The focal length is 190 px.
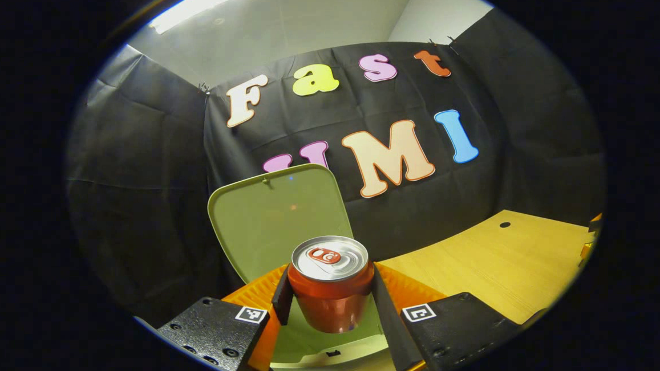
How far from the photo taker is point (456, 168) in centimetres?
63.3

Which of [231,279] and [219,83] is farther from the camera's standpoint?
[219,83]

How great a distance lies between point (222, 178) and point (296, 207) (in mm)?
684

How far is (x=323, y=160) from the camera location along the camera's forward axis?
67.4cm

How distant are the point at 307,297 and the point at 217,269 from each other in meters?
0.72

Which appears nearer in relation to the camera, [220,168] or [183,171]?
[183,171]

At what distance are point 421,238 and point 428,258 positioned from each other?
0.382 ft

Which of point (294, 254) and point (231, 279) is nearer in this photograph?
point (294, 254)

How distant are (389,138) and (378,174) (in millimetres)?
176

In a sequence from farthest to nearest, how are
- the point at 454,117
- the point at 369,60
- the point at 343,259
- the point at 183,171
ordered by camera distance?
the point at 369,60 → the point at 454,117 → the point at 183,171 → the point at 343,259

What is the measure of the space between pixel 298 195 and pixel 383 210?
518 mm

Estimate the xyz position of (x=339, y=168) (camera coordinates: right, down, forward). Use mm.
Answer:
(37, -73, 674)

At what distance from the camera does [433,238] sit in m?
0.65

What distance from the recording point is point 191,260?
0.45 metres

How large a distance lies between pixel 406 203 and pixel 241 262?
622 millimetres

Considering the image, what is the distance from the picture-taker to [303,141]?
27.10 inches

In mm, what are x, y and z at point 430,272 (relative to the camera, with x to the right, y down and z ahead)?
(332, 334, 468)

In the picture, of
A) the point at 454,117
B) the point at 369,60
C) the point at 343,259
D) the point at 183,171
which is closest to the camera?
the point at 343,259

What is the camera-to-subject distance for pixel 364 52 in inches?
29.24

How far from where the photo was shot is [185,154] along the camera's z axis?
0.58m

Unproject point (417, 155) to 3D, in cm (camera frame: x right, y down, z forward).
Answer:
(35.2, -13.7, 65.8)

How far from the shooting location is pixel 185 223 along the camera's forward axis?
19.60 inches

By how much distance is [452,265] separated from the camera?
1.472 ft
